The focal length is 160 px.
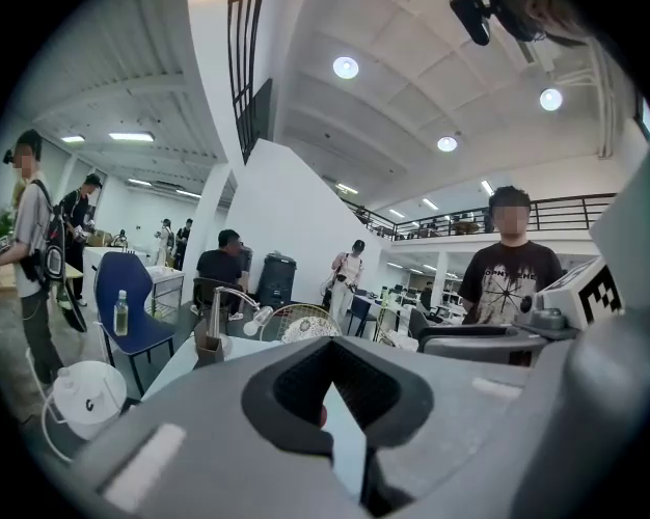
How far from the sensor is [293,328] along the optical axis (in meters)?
1.066

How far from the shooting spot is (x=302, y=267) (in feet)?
11.078

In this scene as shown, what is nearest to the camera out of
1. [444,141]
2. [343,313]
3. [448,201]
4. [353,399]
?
[353,399]

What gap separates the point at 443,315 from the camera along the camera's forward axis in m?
3.654

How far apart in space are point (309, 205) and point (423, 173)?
4.634m

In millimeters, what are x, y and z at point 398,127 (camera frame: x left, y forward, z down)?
(-2273, 3749, -4165)

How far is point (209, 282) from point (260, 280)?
1.342 metres

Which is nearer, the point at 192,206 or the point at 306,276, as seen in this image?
the point at 306,276

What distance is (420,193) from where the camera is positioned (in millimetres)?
4932

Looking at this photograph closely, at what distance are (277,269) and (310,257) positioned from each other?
0.993m

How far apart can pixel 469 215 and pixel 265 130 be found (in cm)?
715.0

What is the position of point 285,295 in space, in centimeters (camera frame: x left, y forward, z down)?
(71.1, 270.4, 63.8)

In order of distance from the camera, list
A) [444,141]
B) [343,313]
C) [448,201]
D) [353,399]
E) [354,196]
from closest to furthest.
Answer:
[353,399], [343,313], [444,141], [448,201], [354,196]

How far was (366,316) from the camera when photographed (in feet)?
7.328

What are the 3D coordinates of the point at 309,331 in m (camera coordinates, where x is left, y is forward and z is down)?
(0.108, 1.055, 0.514)

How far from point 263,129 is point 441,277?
23.047 ft

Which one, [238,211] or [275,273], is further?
[238,211]

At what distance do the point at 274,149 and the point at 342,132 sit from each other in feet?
9.407

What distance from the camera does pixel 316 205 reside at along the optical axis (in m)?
3.506

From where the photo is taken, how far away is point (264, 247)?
3092 mm

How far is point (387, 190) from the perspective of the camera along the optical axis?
6.237m

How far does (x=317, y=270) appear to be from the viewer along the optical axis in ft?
11.485
